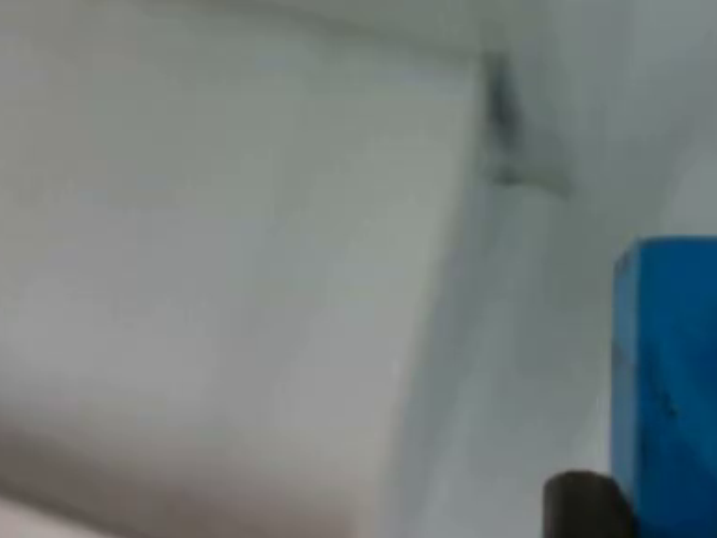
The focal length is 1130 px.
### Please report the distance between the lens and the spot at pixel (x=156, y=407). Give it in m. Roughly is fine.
approx. 0.38 m

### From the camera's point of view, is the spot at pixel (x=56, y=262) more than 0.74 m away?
no

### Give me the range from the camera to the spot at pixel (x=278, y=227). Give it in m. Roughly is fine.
approx. 0.39 m

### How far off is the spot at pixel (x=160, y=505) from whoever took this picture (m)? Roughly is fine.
approx. 0.37 m

